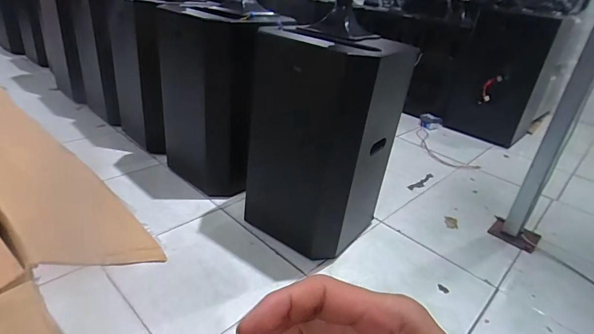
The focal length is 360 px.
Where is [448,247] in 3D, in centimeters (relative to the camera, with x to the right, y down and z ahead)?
(50.1, 26.5, 119.3)

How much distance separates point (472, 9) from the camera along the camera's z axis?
189.2 centimetres

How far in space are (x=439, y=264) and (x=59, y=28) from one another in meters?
1.951

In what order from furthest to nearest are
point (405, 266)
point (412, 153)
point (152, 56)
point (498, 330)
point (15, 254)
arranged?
point (412, 153) > point (152, 56) > point (405, 266) > point (498, 330) > point (15, 254)

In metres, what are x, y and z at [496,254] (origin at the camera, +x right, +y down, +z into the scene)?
(0.660, 0.289, 1.196)

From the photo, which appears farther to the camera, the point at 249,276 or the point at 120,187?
the point at 120,187

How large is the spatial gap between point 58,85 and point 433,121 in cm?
207.6

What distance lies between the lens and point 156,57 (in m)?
1.210

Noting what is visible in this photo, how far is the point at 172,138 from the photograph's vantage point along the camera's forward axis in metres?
1.308

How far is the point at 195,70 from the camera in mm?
1088

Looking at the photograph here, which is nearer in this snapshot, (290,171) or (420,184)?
(290,171)

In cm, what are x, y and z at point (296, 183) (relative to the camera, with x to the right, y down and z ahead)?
(-0.2, 4.3, 94.8)

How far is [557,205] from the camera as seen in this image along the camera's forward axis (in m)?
1.691

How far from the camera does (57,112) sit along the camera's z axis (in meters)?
1.763

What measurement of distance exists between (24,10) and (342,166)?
8.064ft

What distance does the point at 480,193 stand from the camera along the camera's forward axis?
1550mm

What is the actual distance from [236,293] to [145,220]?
0.405 m

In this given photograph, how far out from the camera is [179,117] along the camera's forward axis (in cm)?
123.5

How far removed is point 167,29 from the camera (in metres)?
1.109

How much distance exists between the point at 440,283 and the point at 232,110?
0.808 metres

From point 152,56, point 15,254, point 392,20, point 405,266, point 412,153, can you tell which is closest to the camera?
point 15,254

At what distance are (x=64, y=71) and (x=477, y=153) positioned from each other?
2.176 meters
